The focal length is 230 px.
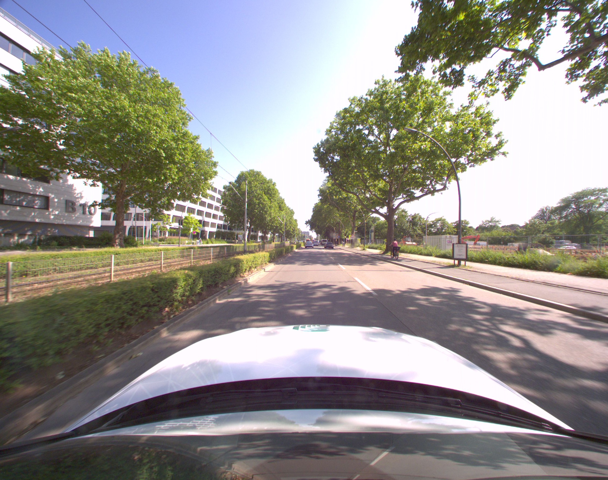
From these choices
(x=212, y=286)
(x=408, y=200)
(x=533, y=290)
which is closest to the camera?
(x=212, y=286)

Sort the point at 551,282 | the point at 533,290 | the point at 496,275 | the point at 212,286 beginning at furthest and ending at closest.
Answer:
the point at 496,275 > the point at 551,282 > the point at 533,290 > the point at 212,286

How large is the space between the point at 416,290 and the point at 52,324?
312 inches

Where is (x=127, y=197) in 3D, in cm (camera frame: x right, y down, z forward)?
(-2089, -468, 2628)

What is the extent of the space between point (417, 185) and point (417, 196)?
3.96ft

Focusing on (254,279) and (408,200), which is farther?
(408,200)

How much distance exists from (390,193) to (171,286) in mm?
25749

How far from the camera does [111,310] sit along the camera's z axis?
3.05 meters

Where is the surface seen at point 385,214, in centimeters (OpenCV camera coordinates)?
(1046, -327, 3069)

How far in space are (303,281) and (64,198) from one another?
129ft

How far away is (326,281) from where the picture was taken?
347 inches

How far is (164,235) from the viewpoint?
62143mm

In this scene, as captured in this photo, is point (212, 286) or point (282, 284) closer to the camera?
point (212, 286)

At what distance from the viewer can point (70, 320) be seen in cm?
257

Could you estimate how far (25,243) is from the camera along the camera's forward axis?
70.1 ft

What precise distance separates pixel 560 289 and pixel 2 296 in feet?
53.0

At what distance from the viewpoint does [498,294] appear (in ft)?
23.6

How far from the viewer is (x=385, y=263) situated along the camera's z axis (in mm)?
17047

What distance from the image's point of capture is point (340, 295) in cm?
651

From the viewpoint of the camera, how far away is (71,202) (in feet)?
102

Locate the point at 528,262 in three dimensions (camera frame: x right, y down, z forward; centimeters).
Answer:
(1224, 132, 1262)

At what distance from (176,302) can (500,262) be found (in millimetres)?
17827

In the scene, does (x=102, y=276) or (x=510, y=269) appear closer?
(x=102, y=276)
